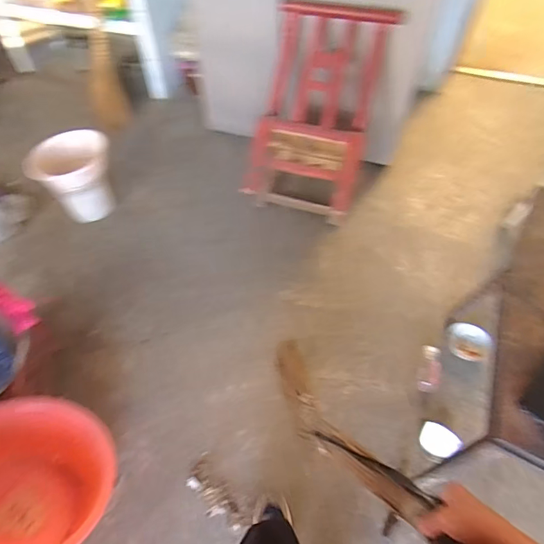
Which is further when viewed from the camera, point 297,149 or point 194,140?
point 194,140

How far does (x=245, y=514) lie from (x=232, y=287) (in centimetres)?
75.9

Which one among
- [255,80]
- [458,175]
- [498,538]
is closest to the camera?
[498,538]

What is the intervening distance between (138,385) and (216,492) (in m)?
0.441

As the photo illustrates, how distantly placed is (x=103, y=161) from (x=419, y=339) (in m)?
1.363

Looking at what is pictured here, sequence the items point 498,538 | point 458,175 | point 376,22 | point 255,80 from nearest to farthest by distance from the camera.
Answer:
point 498,538, point 376,22, point 255,80, point 458,175

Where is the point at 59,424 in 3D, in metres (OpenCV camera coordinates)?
(-0.622, 0.445, 1.184)

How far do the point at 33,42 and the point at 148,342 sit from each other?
1.898 m

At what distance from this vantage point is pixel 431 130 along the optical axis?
6.829 feet

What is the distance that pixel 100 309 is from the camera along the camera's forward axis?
60.69 inches

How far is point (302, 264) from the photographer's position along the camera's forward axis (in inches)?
65.11

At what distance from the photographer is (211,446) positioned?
4.166 feet

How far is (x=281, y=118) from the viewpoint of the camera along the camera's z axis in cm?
166.0

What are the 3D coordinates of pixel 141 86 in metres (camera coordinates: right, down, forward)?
(-0.678, -0.962, 2.125)

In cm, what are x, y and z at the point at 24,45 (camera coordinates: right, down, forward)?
(-136.6, -124.9, 221.0)

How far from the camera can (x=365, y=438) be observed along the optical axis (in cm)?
130.5

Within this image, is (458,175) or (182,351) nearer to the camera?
(182,351)

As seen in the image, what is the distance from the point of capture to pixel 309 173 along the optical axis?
171.2 cm

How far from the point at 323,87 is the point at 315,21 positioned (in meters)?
0.211

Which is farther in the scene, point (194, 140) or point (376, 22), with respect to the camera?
point (194, 140)

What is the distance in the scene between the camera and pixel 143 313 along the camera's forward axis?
5.069 feet

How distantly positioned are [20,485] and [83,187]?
3.474 feet

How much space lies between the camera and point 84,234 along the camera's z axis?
5.719 feet
